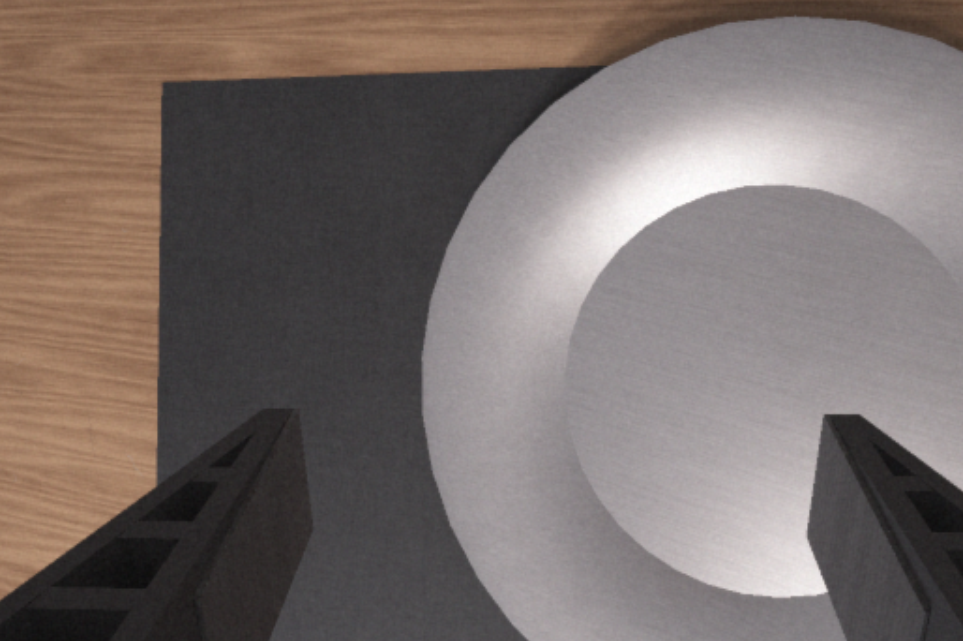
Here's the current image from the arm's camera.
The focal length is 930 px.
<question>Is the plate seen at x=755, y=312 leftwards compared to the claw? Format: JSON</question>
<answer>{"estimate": false}</answer>
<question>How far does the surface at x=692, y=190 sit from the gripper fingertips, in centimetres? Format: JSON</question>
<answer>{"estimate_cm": 22}</answer>
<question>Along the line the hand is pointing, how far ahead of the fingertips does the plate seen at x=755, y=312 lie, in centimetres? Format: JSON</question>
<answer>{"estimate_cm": 20}</answer>
